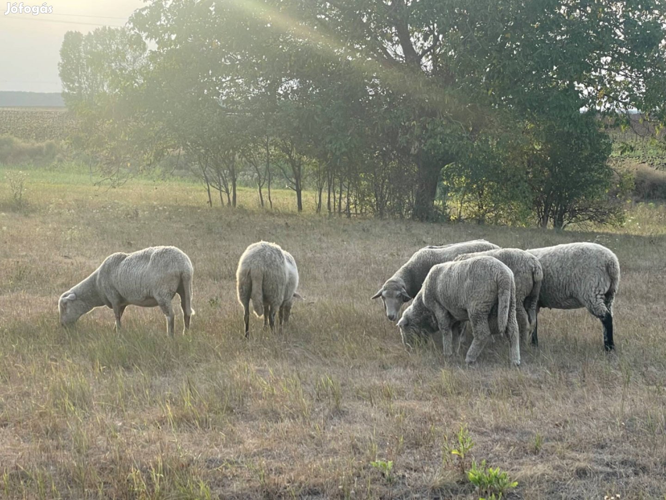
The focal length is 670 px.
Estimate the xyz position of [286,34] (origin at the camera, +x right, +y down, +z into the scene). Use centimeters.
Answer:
(-147, -681, 2098)

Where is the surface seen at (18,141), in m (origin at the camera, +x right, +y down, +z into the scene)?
(-26.87, -9.27, 56.88)

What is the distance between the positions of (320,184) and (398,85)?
787cm

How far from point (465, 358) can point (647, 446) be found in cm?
243

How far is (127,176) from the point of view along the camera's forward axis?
24391 mm

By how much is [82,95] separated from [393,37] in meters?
64.9

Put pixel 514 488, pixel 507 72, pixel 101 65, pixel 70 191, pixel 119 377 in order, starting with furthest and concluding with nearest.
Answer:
1. pixel 70 191
2. pixel 101 65
3. pixel 507 72
4. pixel 119 377
5. pixel 514 488

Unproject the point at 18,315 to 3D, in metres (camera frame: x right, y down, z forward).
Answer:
(-4.20, 0.87, 8.89)

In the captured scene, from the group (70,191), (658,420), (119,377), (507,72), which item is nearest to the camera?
(658,420)

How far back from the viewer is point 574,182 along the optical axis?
867 inches

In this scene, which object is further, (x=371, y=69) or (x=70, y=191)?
(x=70, y=191)

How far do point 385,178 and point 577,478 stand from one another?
1949 centimetres

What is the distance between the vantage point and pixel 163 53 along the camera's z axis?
23.0 m

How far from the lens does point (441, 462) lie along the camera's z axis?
4.58m

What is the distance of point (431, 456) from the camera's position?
15.4 ft

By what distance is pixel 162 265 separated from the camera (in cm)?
813

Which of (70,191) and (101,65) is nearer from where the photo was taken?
(101,65)

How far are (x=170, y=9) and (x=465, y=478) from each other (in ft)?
71.0

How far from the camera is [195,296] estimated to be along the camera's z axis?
10352mm

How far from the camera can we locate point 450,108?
20328mm

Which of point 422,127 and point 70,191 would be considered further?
point 70,191

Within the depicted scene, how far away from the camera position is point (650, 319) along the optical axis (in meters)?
8.96

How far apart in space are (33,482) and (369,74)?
1765 cm
